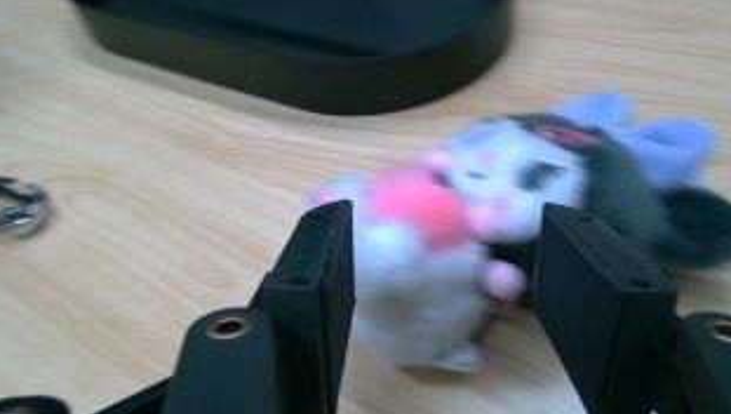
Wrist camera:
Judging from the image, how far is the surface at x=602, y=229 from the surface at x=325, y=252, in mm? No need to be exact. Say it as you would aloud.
forty-eight millimetres
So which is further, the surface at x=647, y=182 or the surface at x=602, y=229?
the surface at x=647, y=182
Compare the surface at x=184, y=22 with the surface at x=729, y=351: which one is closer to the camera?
the surface at x=729, y=351
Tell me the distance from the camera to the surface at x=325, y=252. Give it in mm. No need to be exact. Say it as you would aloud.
eighty-two millimetres
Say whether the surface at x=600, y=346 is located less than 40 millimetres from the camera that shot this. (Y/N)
N
